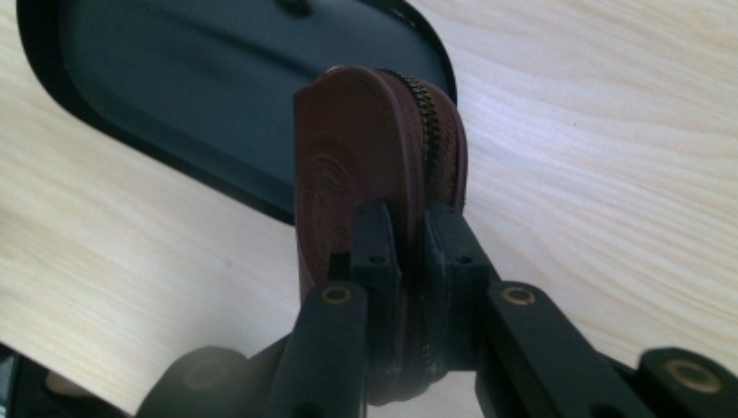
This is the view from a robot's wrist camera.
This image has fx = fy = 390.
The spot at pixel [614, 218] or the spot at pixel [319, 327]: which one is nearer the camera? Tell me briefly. The spot at pixel [319, 327] is nearer the lens.
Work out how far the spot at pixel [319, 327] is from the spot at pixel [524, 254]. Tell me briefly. I'd say 22.5cm.
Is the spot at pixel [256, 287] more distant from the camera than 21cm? Yes.
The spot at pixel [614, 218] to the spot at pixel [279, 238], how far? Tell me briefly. approx 22.2cm
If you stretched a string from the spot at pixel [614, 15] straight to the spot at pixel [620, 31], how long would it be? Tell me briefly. Roughly 1.0cm in a straight line.
